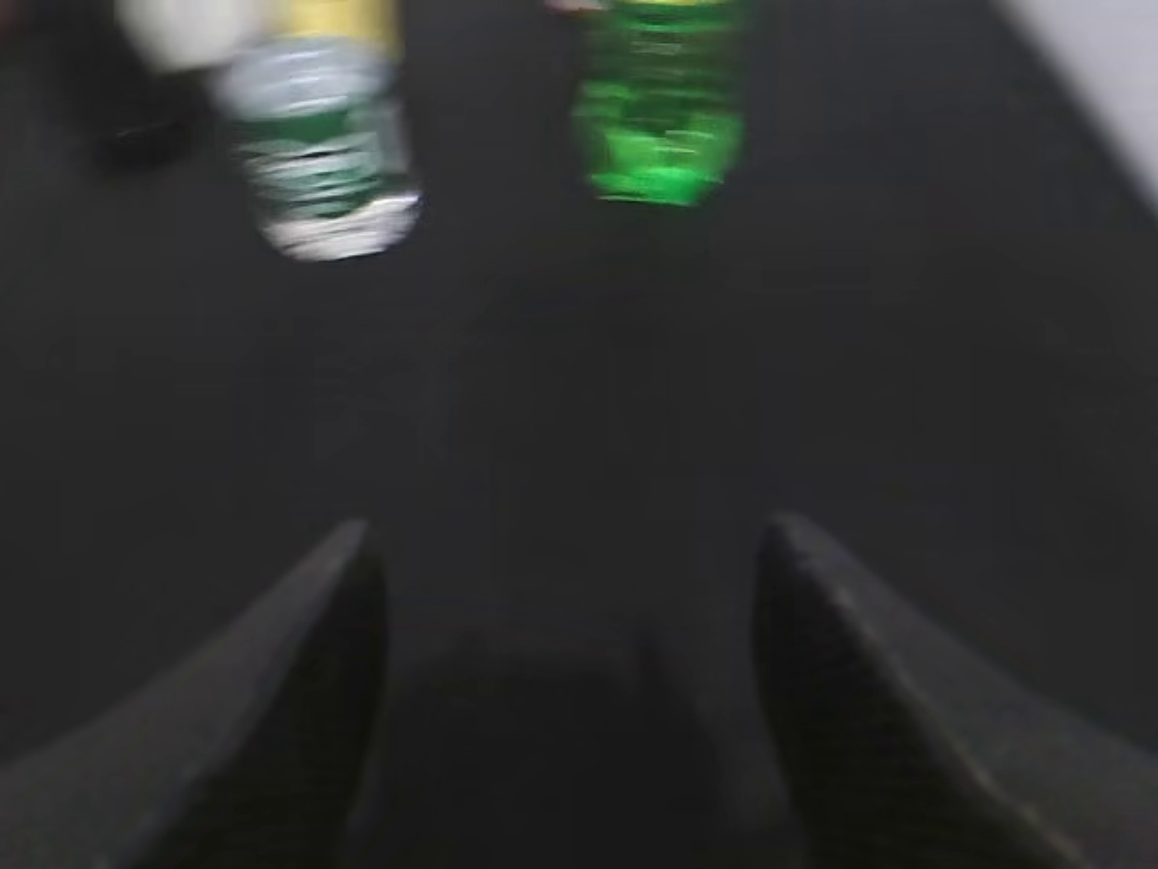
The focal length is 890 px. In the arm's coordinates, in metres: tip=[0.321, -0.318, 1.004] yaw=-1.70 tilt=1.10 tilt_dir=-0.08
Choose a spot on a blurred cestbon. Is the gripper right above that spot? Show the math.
Blurred cestbon: pixel (326, 143)
Going straight down, the gripper lands at: (623, 860)
Error right in the picture ≈ -0.097 m
Error up in the picture ≈ 0.230 m
Picture right, in the arm's axes = (cos(yaw), sin(yaw)) = (cos(-1.70), sin(-1.70)) = (-0.129, -0.992)
Picture up, in the arm's axes = (-sin(yaw), cos(yaw)) = (0.992, -0.129)
Move = error right · picture right + error up · picture up = -0.097 · (-0.129, -0.992) + 0.230 · (0.992, -0.129) = (0.241, 0.067) m
Goal = tip + move = (0.321, -0.318) + (0.241, 0.067) = (0.562, -0.251) m
Length of the move = √(0.241² + 0.067²) = 0.250 m
Lined up (within 0.02 m)? 0.250 ≥ 0.02, so no
